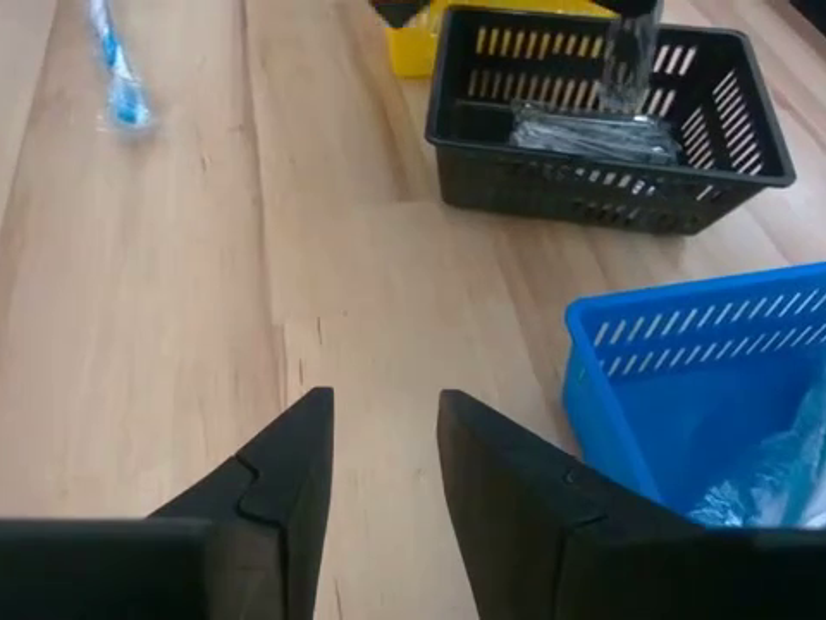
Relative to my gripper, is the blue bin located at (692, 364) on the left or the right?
right
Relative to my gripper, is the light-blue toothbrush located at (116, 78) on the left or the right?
left
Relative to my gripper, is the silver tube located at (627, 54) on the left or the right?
right
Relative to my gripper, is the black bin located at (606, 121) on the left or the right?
right
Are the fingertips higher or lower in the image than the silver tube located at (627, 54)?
lower
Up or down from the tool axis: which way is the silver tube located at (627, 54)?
up
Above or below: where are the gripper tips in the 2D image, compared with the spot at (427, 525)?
above
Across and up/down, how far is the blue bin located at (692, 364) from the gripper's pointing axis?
right: 14 centimetres, down: 5 centimetres
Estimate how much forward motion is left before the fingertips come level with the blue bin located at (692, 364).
12 centimetres
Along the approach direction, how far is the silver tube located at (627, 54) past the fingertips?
22 centimetres
